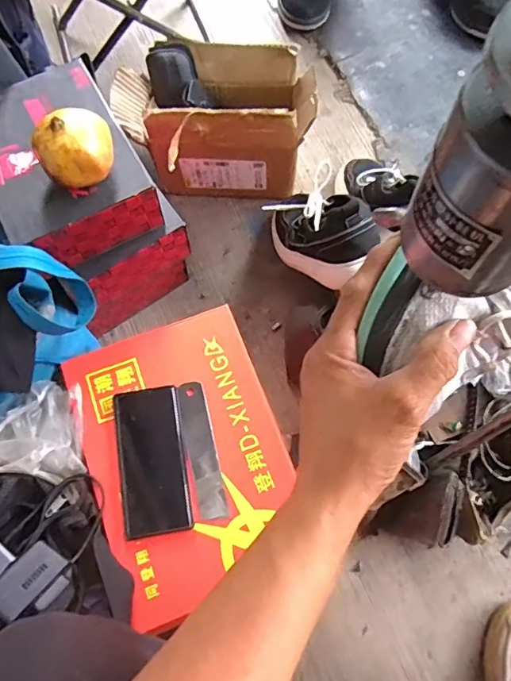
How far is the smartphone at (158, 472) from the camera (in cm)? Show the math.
Edges: (142, 389), (161, 535)
Actual size across the line of sight ≈ 17.0 cm
Apparent size = sqrt((161 - 142)^2 + (535 - 389)^2) = 147 px
Focal length ≈ 510 px
Depth = focal length * actual size / apparent size = 510 * 17.0 / 147 = 59.0 cm
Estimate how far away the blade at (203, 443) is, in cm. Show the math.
Edges: (185, 383), (216, 520)
Actual size across the line of sight ≈ 16.6 cm
Apparent size = sqrt((216 - 185)^2 + (520 - 383)^2) = 140 px
Depth = focal length * actual size / apparent size = 510 * 16.6 / 140 = 60.5 cm
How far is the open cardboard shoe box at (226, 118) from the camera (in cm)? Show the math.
Edges: (111, 108), (317, 108)
Actual size across the line of sight ≈ 31.8 cm
Apparent size = 317 - 111 = 206 px
Depth = focal length * actual size / apparent size = 510 * 31.8 / 206 = 78.7 cm
